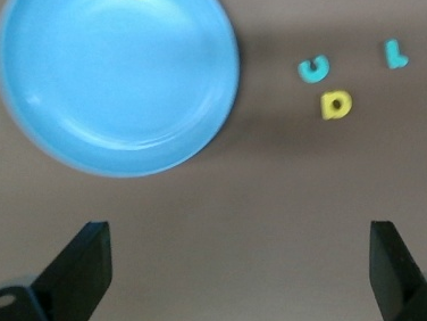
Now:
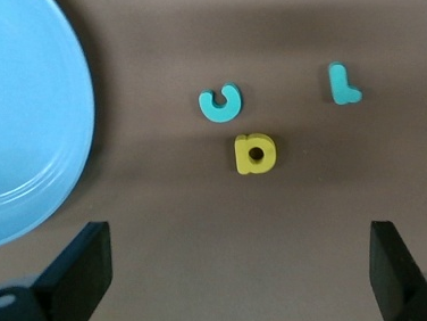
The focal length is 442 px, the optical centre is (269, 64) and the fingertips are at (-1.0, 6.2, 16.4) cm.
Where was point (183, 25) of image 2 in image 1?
[291, 17]
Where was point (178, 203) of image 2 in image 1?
[281, 142]
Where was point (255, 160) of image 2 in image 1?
[335, 108]
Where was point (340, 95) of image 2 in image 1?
[392, 61]
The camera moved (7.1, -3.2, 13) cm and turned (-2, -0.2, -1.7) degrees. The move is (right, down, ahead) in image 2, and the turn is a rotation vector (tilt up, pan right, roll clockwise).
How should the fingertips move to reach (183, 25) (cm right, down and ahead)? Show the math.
Match in image 1: (291, 17)
Lens distortion: small
With the camera's turn undone = (291, 17) rotated by (2, 0.2, 1.7) degrees = (294, 2)
Disparity in x = 294 - 183 = 111 px
Pixels from centre = 294 - 269 = 25 px
Depth = (focal length · move right - pixels from centre · move ahead) / disparity = (442 · 7.1 - 25 · 13) / 111 = (3138.2 - 325) / 111 = 2813.2 / 111 = 25.3 cm
Right of the camera = (x - centre x) · depth / focal length = (183 - 269) · 25.3 / 442 = -4.9 cm
Down from the camera = (y - centre y) · depth / focal length = (25 - 64) · 25.3 / 442 = -2.2 cm
Offset = (right, down, depth) - fingertips = (-4.9, -2.2, 25.3) - (-1.0, 6.2, 16.4) = (-3.9, -8.4, 8.9) cm
Would closing now pinch that exact spot? no
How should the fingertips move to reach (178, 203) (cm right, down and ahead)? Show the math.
Match in image 1: (281, 142)
Lens distortion: small
With the camera's turn undone = (281, 142) rotated by (2, 0.2, 1.7) degrees = (280, 127)
Disparity in x = 280 - 178 = 102 px
Pixels from centre = 280 - 269 = 11 px
Depth = (focal length · move right - pixels from centre · move ahead) / disparity = (442 · 7.1 - 11 · 13) / 102 = (3138.2 - 143) / 102 = 2995.2 / 102 = 29.4 cm
Right of the camera = (x - centre x) · depth / focal length = (178 - 269) · 29.4 / 442 = -6.1 cm
Down from the camera = (y - centre y) · depth / focal length = (203 - 64) · 29.4 / 442 = 9.2 cm
Offset = (right, down, depth) - fingertips = (-6.1, 9.2, 29.4) - (-1.0, 6.2, 16.4) = (-5.1, 3.0, 13.0) cm
Would closing now pinch that exact spot? no
